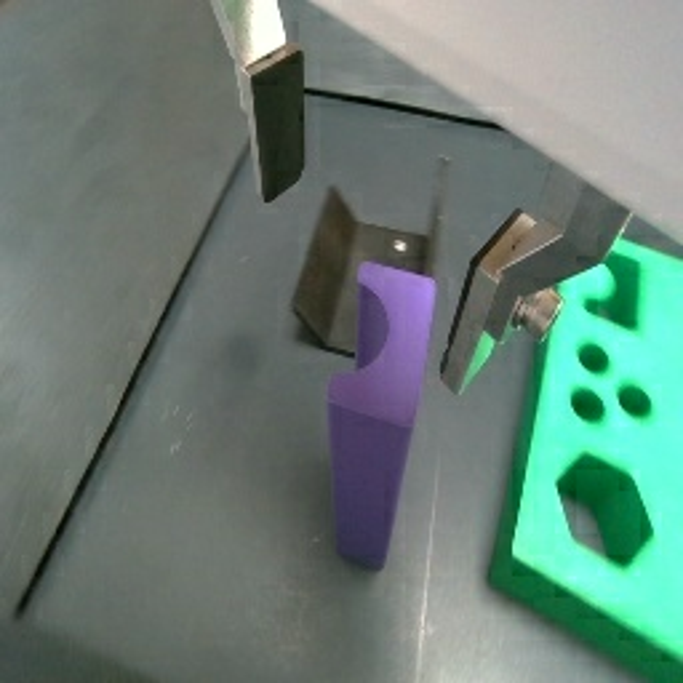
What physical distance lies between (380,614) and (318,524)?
0.060 metres

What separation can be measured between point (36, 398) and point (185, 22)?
34.5 centimetres

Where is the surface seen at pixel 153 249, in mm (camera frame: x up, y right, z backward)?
(64, -162, -375)

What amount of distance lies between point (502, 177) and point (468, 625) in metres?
0.350

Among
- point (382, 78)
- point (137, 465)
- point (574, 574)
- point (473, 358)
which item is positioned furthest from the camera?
point (382, 78)

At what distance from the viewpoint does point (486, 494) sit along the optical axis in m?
0.298

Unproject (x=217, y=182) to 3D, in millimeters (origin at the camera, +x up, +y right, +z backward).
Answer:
(129, -123, -442)

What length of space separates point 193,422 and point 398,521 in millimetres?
167

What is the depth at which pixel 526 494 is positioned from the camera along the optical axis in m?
0.246

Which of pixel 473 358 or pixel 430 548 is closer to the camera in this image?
pixel 473 358

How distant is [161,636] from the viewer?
26.0cm

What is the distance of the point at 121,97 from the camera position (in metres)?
0.387

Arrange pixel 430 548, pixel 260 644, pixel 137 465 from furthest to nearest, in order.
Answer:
pixel 137 465
pixel 430 548
pixel 260 644

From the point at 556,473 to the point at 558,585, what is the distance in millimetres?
49

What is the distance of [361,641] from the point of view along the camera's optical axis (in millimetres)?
258

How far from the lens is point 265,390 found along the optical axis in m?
0.342

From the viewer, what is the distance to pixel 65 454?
11.63 inches

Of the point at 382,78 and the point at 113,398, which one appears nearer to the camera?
the point at 113,398

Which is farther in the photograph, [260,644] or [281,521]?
[281,521]

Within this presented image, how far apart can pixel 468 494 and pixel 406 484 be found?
0.044m

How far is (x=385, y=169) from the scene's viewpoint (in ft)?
1.535

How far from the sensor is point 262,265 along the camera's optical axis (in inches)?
15.97

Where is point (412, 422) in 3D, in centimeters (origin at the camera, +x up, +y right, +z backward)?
(-2.2, 3.0, -15.8)
